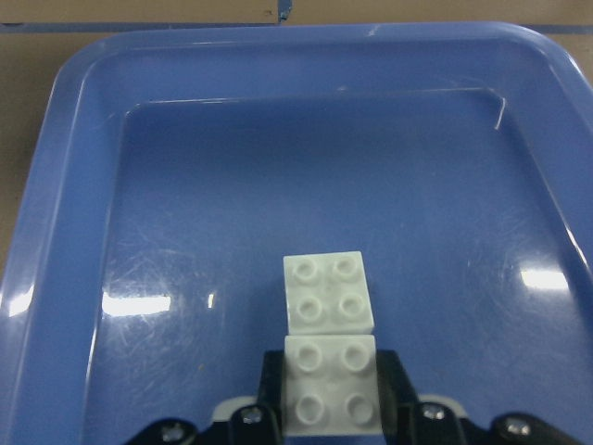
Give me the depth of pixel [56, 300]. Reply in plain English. The camera sees pixel [56, 300] at a depth of 0.162m.
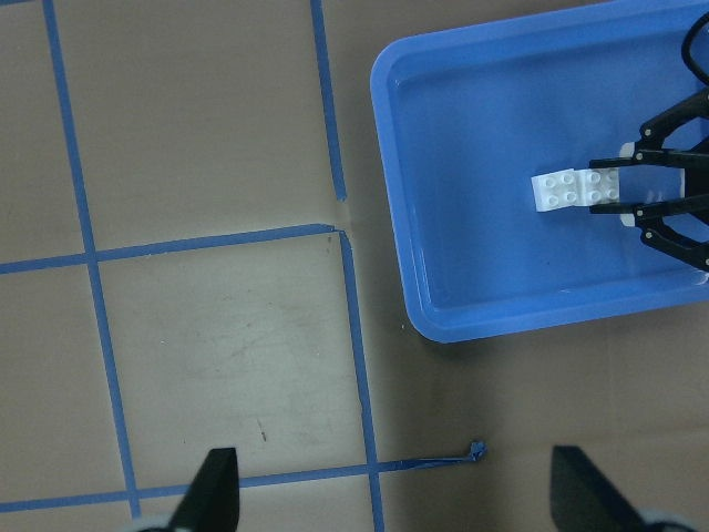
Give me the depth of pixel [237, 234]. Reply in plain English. The camera sees pixel [237, 234] at a depth of 0.480m.
